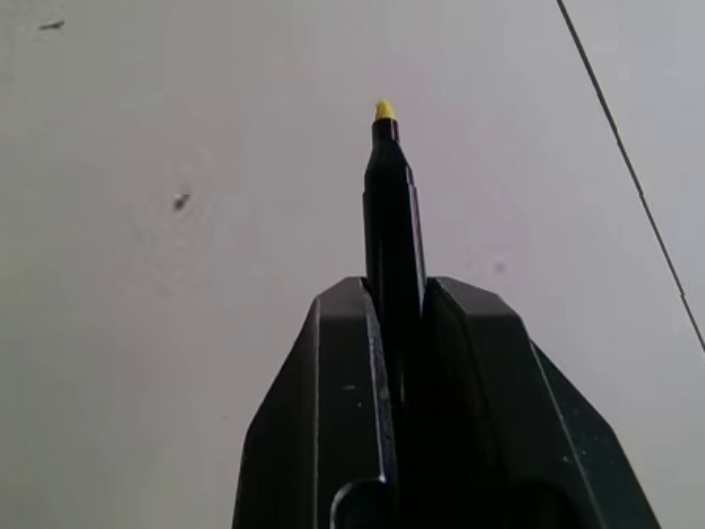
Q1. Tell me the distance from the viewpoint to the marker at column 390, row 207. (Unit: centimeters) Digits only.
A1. 9

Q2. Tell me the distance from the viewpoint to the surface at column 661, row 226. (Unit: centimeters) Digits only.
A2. 24

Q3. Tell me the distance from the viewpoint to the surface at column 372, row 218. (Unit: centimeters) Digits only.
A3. 9

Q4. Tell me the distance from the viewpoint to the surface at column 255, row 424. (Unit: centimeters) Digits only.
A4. 7

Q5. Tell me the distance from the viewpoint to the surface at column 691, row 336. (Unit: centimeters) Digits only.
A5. 24

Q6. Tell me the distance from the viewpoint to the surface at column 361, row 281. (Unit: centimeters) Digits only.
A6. 10

